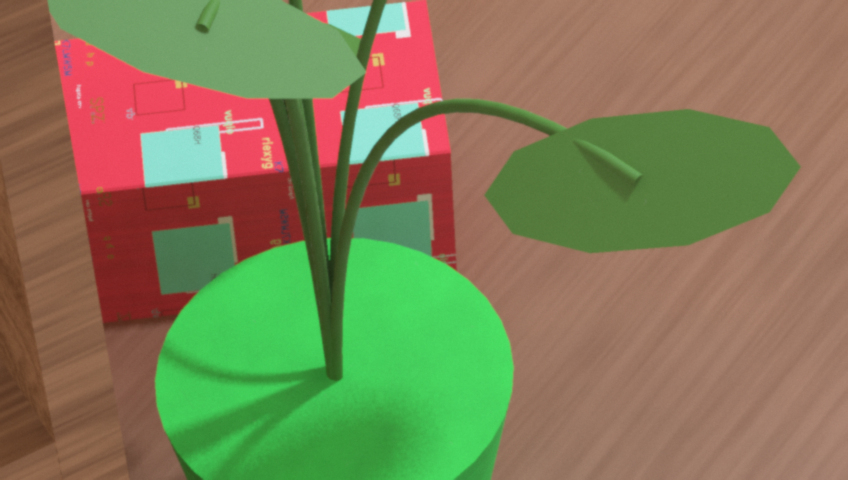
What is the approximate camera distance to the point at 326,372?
1164 mm

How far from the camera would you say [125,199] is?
1.269 m

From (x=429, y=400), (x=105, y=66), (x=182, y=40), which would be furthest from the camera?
(x=105, y=66)

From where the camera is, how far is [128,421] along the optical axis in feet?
4.232

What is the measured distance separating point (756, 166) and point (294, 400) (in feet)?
0.887

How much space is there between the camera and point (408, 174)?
1277mm

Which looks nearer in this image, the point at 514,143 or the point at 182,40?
the point at 182,40

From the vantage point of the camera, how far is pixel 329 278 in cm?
112.9

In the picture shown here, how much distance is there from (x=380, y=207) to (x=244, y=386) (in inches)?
5.67

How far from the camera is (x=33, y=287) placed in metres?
0.854

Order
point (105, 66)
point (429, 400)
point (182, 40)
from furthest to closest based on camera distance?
point (105, 66) > point (429, 400) > point (182, 40)

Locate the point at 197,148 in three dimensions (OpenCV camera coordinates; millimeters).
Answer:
(-81, -33, 1275)

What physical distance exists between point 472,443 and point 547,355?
0.161 m

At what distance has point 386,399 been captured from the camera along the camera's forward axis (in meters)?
1.158

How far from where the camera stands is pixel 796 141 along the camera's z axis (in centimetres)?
136.5

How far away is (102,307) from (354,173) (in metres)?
0.112

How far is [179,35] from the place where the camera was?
3.057 ft

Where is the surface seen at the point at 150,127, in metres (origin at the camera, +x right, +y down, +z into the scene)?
(-0.098, -0.040, 1.283)

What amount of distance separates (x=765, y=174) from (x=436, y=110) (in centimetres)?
11.5

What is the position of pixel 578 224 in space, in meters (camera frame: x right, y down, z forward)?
(0.041, -0.004, 0.953)

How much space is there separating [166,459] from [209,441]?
0.429ft

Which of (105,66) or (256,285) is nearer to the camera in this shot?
(256,285)
